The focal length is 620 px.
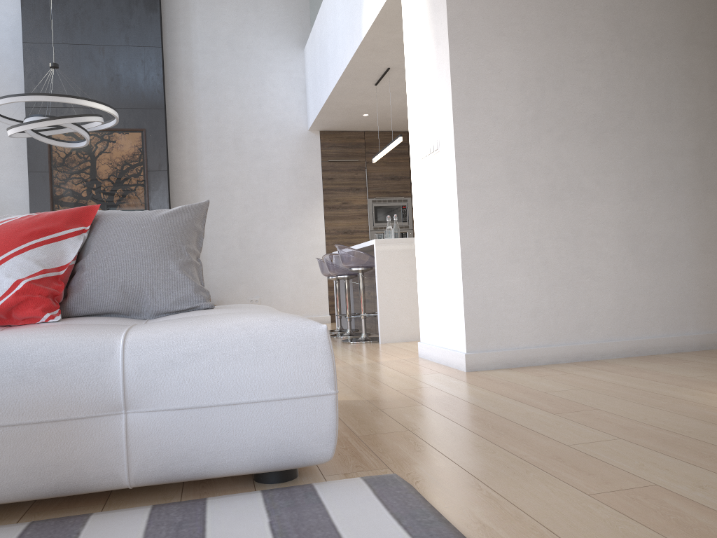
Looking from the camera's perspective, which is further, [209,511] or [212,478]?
[212,478]

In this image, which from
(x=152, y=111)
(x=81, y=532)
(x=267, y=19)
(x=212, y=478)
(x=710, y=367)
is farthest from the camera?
(x=267, y=19)

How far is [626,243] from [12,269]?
3079 millimetres

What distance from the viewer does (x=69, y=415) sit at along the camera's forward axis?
1.40 meters

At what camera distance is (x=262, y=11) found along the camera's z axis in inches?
313

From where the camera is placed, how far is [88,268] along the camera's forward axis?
2.08m

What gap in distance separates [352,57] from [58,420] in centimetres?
472

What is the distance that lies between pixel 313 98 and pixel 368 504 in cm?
671

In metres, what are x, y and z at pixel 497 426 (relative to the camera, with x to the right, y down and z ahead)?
(0.46, 0.53, 2.07)

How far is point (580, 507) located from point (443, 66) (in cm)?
266

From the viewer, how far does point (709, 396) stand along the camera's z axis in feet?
7.75

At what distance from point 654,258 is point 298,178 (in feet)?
16.9

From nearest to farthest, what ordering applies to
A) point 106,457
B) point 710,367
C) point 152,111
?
1. point 106,457
2. point 710,367
3. point 152,111

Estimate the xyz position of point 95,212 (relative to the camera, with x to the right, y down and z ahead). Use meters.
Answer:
(-0.92, -0.20, 2.18)

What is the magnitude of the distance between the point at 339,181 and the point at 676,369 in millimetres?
5633

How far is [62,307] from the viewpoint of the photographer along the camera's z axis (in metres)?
2.04

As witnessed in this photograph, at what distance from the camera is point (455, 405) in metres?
2.45

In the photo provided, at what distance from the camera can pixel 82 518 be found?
1397 mm

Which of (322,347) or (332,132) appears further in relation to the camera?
(332,132)

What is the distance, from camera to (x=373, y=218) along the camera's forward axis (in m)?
8.20

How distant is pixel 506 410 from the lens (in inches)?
91.3

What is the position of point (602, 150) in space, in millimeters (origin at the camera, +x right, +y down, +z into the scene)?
(1392, -673, 3542)

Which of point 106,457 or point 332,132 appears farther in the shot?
point 332,132
